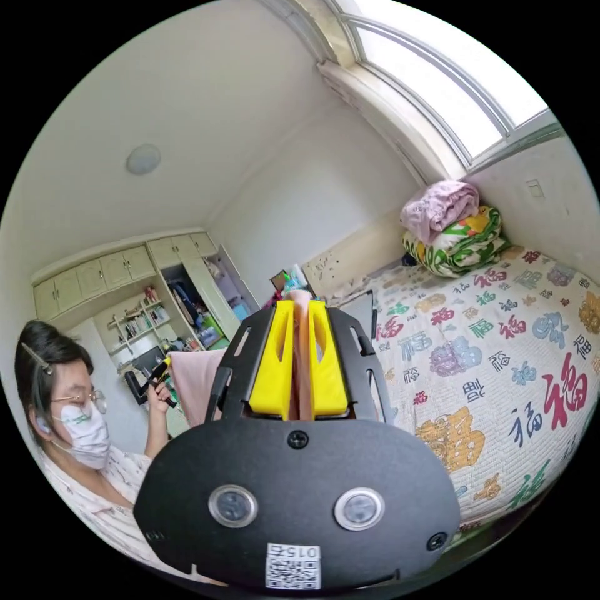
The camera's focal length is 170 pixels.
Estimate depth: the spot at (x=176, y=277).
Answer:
2.72 m
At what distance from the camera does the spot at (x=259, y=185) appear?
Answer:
2.56 m
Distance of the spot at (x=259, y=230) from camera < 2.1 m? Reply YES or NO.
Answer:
NO
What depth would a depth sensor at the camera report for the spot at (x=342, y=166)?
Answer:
1.95 m
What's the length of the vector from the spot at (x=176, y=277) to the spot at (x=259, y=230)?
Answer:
1.73 m
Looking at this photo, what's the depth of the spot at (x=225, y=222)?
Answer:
3.09 m
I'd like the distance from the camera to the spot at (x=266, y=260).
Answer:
2.99 m
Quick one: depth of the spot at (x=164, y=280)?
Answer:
2.33 m
